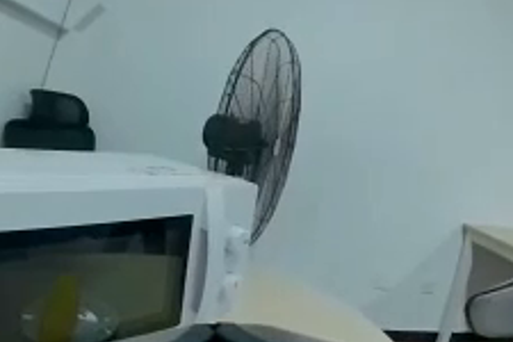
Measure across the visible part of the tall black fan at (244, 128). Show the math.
Physical size ≈ 33.9 cm
Edges: (208, 119), (294, 141)
Size in the image = √((294 - 208)² + (141 - 119)²) = 89 px
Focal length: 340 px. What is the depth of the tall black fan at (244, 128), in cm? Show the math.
Depth = focal length × physical size / size in the image = 340 × 33.9 / 89 = 129.5 cm
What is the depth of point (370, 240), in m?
1.685
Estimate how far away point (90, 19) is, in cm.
169.9
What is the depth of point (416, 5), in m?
1.569
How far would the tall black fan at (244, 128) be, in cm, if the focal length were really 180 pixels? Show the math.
Depth = focal length × physical size / size in the image = 180 × 33.9 / 89 = 68.6 cm
